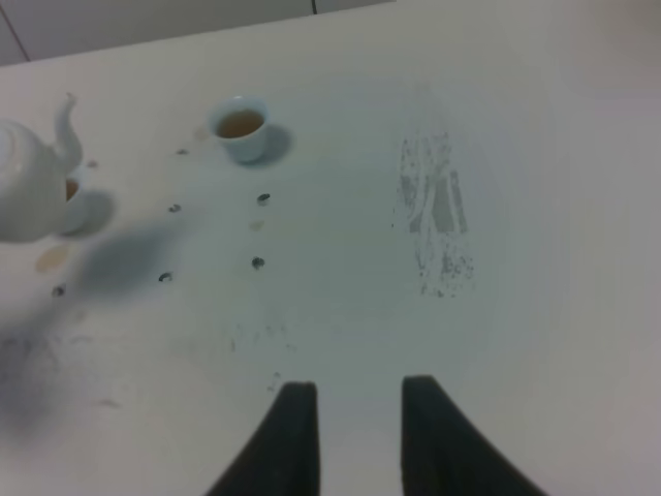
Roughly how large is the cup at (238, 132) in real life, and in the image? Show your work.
Physical size ~ 5.4 cm
Endpoints: (238, 96), (238, 160)
Size in the image = 160 - 96 = 64 px
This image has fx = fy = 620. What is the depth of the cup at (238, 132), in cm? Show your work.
Depth = focal length * physical size / size in the image = 620 * 5.4 / 64 = 52.3 cm
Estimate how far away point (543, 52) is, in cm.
58.5
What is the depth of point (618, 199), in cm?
45.6
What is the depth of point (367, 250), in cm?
46.6
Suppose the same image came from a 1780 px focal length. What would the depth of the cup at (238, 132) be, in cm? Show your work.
Depth = focal length * physical size / size in the image = 1780 * 5.4 / 64 = 150.2 cm
